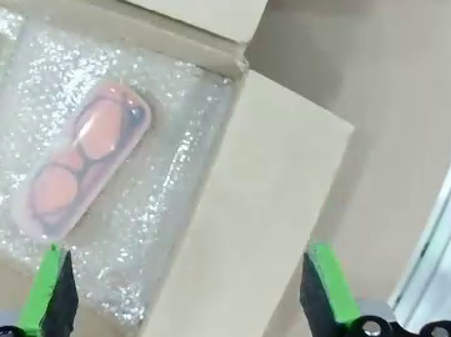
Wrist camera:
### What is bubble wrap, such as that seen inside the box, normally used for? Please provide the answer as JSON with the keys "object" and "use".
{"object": "bubble wrap", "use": "protecting items during shipping or storage"}

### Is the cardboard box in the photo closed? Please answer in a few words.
No, it is open.

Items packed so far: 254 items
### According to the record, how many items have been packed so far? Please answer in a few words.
254 items

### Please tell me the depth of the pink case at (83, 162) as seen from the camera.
16.7in

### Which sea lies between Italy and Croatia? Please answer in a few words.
The Adriatic Sea

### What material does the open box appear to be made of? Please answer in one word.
Cardboard

